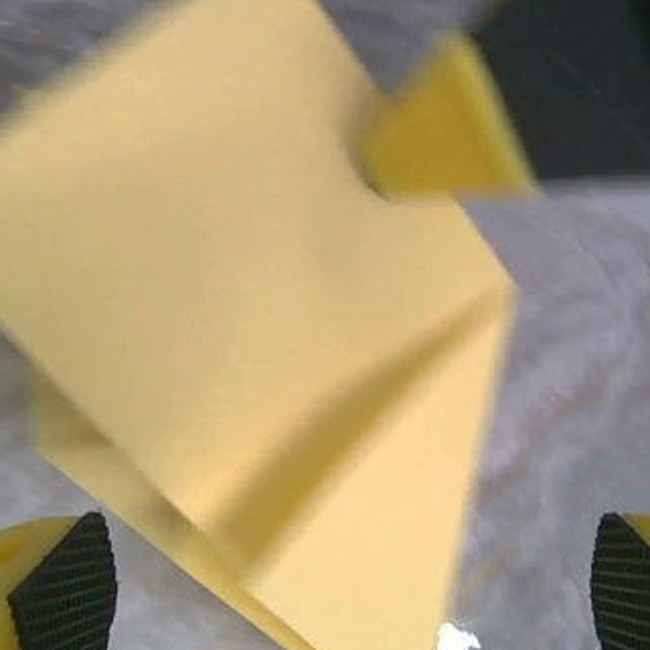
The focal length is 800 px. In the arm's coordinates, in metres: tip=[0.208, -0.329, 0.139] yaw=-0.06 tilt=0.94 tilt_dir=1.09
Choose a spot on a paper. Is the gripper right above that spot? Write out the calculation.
Paper: at (233, 300)
Spot straight below the gripper: (104, 566)
Gap right in the image ≈ 0.008 m
Gap up in the image ≈ 0.053 m
Image right, in the arm's axes = (cos(yaw), sin(yaw)) = (cos(-0.06), sin(-0.06)) = (0.998, -0.060)
Image up, in the arm's axes = (-sin(yaw), cos(yaw)) = (0.060, 0.998)
Move = gap right × image right + gap up × image up = 0.008 × (0.998, -0.060) + 0.053 × (0.060, 0.998) = (0.011, 0.052) m
Target = tip + move = (0.208, -0.329) + (0.011, 0.052) = (0.219, -0.277) m
Distance to move = √(0.011² + 0.052²) = 0.053 m
Lined up (within 0.02 m)? 0.053 ≥ 0.02, so no
